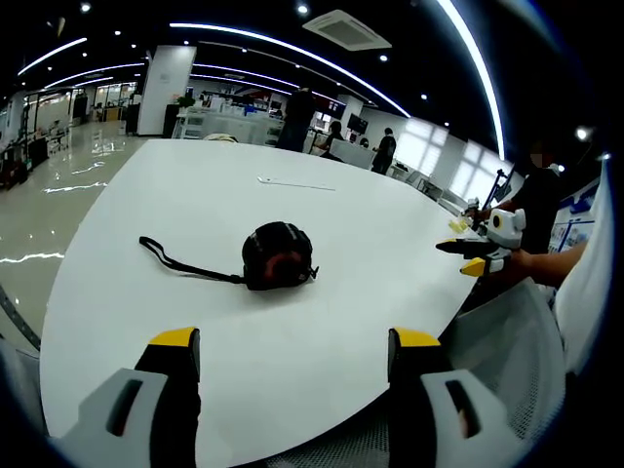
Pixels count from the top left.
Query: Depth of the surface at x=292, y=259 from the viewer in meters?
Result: 0.25 meters.
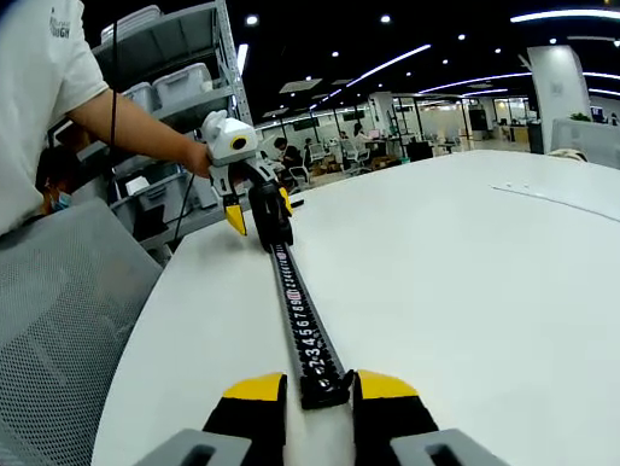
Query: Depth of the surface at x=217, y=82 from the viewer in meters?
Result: 1.83 meters.
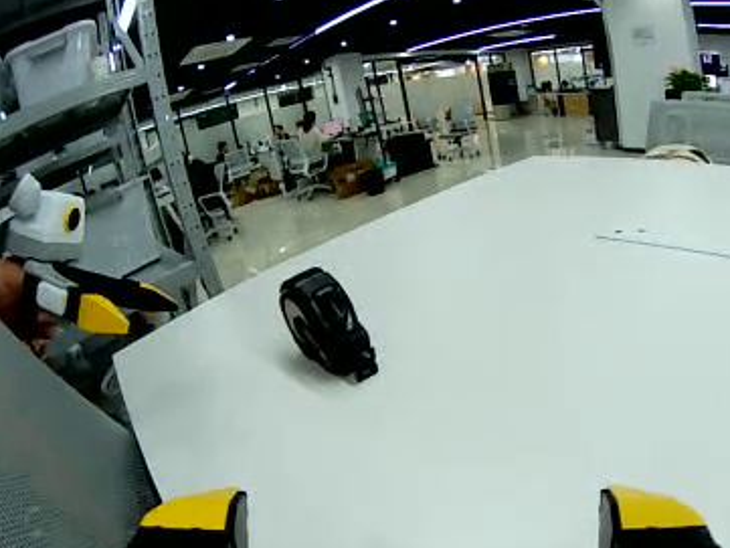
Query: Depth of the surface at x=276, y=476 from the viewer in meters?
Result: 0.28 meters.
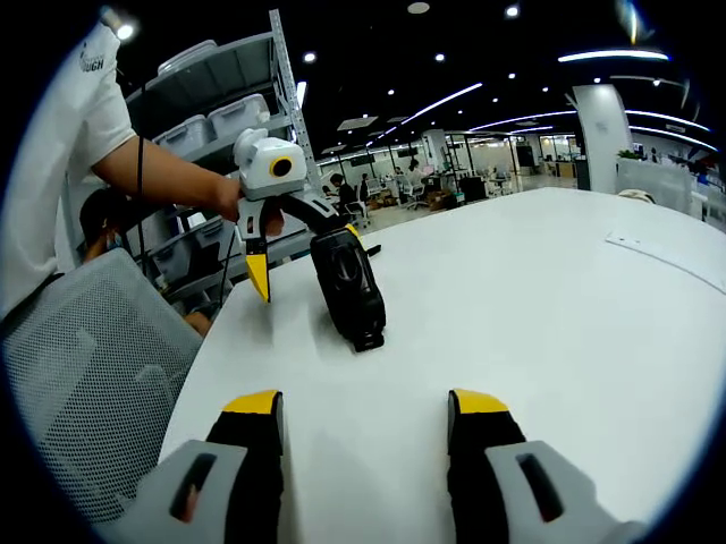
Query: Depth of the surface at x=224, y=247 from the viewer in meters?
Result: 1.07 meters.
